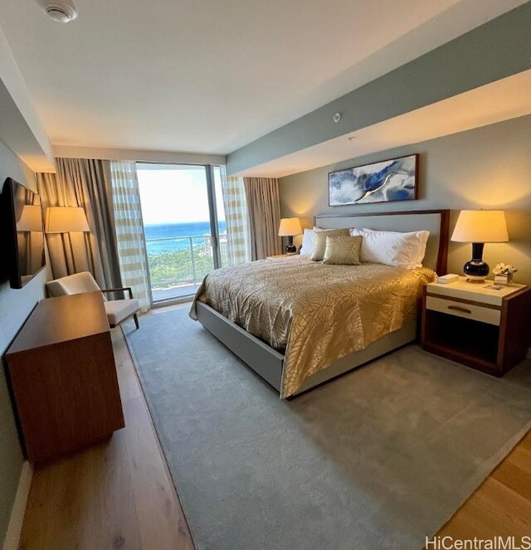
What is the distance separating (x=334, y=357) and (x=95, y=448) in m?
1.75

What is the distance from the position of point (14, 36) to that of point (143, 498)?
8.59 ft

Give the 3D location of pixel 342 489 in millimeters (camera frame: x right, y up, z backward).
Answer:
(390, -1089, -1462)

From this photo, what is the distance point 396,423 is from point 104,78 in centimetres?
321

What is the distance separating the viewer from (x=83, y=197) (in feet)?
12.9

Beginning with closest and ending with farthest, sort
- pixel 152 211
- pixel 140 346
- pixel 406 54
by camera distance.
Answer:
pixel 406 54 < pixel 140 346 < pixel 152 211

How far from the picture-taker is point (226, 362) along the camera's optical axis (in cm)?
280

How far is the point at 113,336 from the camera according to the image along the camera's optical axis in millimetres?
3627

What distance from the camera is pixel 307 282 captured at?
2.59 meters

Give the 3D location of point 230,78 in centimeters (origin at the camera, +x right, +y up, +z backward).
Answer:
(-28, 155, -226)

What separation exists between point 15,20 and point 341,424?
2.97 m

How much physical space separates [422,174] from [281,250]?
293cm

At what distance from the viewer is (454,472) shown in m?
1.52

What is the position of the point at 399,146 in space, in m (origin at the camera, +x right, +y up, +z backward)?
(1.55, 1.48, -3.31)

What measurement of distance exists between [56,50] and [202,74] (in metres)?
0.92

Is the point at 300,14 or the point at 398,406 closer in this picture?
the point at 300,14

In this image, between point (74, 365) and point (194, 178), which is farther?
point (194, 178)

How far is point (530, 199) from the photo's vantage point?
2.42m

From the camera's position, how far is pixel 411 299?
2.81m

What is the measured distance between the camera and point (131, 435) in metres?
1.93

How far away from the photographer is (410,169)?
324cm

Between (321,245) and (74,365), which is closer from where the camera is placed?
(74,365)

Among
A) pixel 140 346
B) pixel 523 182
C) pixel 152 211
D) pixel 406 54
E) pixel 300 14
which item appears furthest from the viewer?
pixel 152 211
